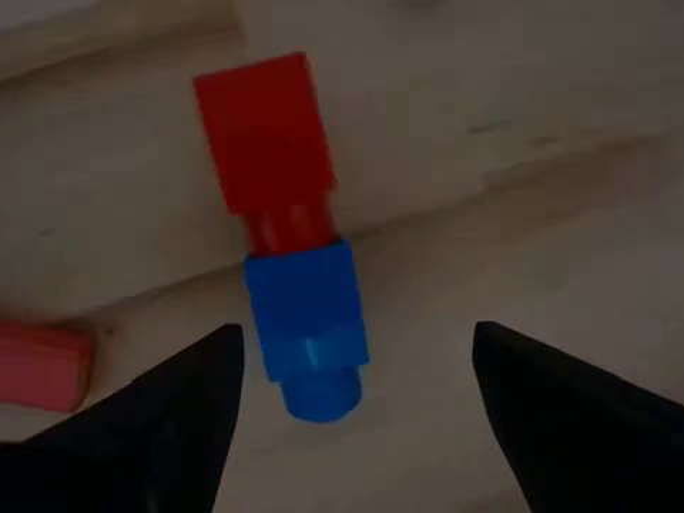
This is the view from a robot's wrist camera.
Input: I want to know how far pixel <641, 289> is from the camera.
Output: around 18.4 centimeters
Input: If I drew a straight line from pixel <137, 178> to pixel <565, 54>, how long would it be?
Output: around 15.3 centimeters
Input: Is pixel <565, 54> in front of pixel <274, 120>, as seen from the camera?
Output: no
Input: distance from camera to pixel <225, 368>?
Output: around 8.7 centimeters
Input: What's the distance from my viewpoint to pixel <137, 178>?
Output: around 15.2 centimeters
